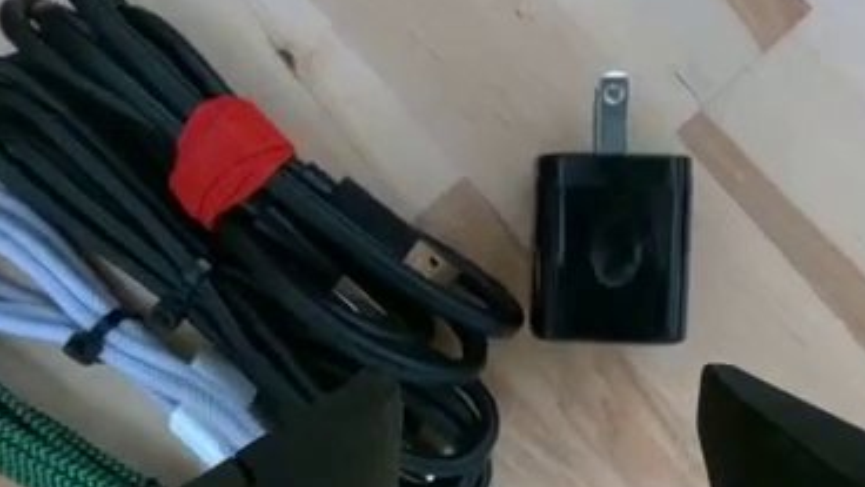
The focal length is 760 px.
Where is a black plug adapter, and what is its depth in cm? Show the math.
Position in the image: (609, 194)
Edge pixels: (608, 339), (617, 74)
Size in pixels = √((617 − 608)² + (339 − 74)²) = 265 px
Real size ≈ 5.7 cm
Distance from the camera = focal length × real size ÷ size in pixels = 760 × 5.7 ÷ 265 = 16.3 cm
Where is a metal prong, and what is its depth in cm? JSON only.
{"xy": [609, 107], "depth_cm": 16.2}
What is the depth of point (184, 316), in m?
0.170
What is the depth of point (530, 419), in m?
0.185
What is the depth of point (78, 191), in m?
0.165
